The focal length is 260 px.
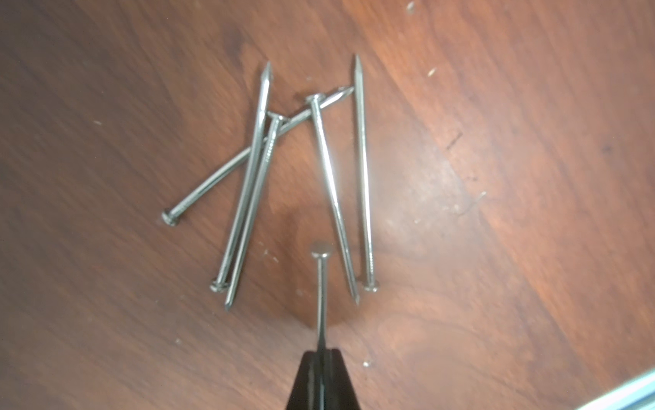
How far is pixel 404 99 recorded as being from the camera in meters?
0.083

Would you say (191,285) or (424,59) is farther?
(191,285)

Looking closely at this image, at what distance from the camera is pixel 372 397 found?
0.120 m

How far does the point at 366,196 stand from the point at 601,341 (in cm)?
12.1

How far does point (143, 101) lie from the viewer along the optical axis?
8.3 cm

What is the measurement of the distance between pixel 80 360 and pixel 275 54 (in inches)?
5.82

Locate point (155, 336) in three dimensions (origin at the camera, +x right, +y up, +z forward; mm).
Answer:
(-74, -53, 110)

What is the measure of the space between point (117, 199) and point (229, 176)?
0.042m

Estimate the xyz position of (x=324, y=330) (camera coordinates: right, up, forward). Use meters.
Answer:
(-0.001, -0.047, 0.103)

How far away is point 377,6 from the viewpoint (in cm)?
7.6

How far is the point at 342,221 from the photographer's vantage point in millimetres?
95

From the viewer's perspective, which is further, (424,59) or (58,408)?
(58,408)

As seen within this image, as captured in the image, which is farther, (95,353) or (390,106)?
(95,353)

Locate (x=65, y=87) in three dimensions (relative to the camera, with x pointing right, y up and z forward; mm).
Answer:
(-84, 35, 82)

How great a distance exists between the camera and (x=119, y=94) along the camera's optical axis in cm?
8.2

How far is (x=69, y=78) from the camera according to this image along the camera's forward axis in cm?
8.1

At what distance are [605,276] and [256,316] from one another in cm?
14.0

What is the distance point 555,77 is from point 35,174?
0.176 m

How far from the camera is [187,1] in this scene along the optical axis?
0.075 metres

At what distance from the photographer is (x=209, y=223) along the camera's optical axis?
9.5 centimetres

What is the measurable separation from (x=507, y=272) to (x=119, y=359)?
0.553ft
